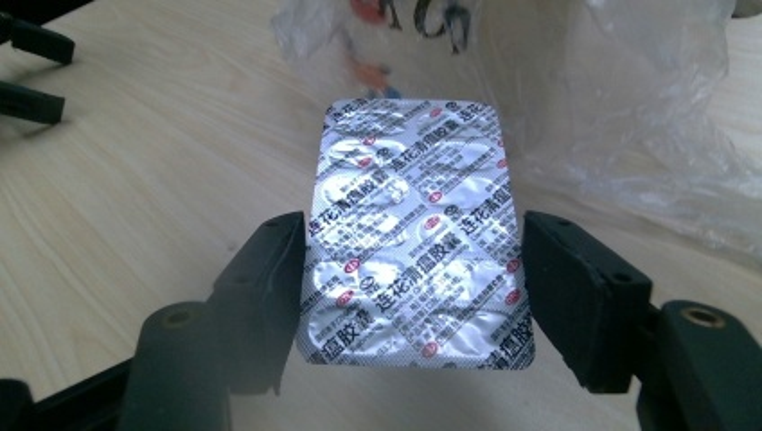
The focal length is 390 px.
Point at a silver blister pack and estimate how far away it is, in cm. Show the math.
Location: (414, 293)
Opposite edges: (310, 231), (519, 236)
Apparent size = sqrt((519 - 310)^2 + (236 - 231)^2) = 209 px
Real size ≈ 4.9 cm
Depth = focal length * real size / apparent size = 390 * 4.9 / 209 = 9.1 cm
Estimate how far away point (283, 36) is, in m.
0.22
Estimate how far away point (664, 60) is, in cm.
16.5
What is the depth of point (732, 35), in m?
0.27
